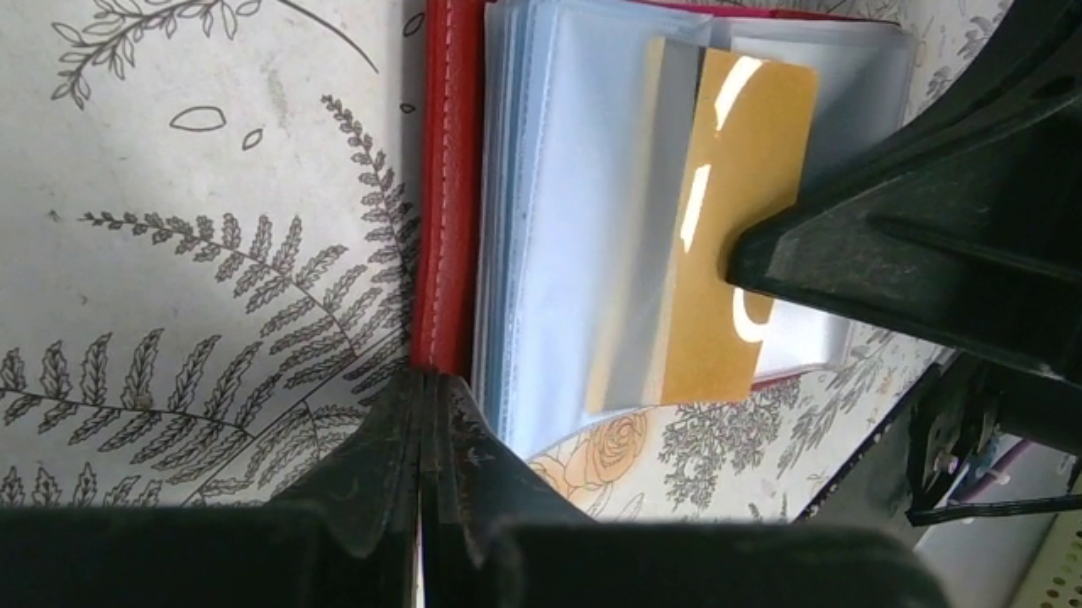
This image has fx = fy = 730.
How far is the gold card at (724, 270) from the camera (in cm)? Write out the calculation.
True span ≈ 8.4 cm
Endpoints: (700, 400), (763, 62)
Span in pixels = √((763 − 700)² + (400 − 62)²) = 344 px
Depth = focal length × true span ÷ span in pixels = 730 × 8.4 ÷ 344 = 17.8 cm
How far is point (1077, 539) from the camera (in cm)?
68.2
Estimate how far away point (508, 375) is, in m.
0.15
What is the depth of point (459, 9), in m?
0.13
